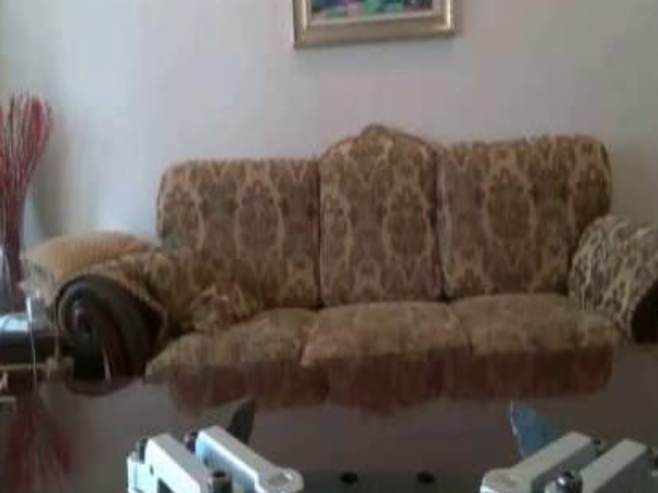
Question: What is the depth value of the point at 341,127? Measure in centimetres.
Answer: 263.8 cm

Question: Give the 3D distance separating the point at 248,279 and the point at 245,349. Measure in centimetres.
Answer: 60.0 cm

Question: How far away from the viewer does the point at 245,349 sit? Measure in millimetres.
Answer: 1766 mm

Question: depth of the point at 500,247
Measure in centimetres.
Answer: 223.4 cm

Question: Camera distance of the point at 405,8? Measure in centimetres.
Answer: 256.5 cm

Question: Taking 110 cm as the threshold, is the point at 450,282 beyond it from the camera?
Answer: yes

